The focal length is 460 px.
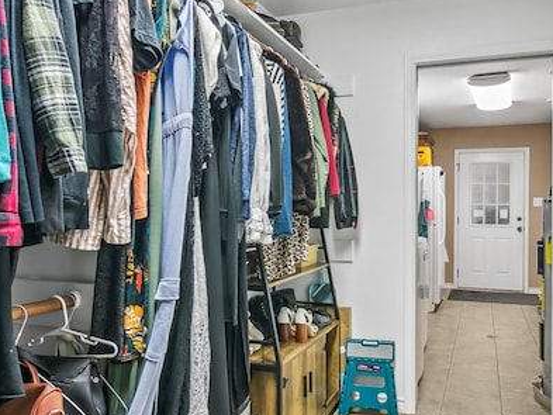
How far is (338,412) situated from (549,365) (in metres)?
1.25

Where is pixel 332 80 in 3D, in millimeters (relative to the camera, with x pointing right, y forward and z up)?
(350, 2813, 765)

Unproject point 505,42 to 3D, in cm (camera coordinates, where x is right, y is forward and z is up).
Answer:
(123, 239, 89)

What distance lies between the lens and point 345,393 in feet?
8.27

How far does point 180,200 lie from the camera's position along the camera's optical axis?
48.7 inches

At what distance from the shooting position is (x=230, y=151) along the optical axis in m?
1.52

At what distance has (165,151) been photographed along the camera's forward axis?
4.10 ft

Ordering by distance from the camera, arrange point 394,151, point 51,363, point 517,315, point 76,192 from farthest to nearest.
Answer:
1. point 517,315
2. point 394,151
3. point 51,363
4. point 76,192

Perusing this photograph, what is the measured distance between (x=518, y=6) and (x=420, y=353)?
2077 millimetres

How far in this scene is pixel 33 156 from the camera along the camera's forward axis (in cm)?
81

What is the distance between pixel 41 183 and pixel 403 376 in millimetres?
2272

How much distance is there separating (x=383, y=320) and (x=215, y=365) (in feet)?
4.96

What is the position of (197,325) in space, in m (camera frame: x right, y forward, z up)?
(-0.22, 1.32, -0.33)

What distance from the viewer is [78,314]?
145 centimetres

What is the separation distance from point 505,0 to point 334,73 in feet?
3.33

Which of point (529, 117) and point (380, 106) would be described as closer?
point (380, 106)

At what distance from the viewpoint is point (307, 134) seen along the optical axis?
2.01 meters

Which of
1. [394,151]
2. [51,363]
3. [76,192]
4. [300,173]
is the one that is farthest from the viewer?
[394,151]

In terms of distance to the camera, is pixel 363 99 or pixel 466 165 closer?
pixel 363 99

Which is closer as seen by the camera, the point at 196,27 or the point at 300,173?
the point at 196,27

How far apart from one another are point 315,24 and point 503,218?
15.2 feet

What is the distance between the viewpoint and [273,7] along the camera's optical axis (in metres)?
2.87

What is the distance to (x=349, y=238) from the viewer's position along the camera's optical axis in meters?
2.74
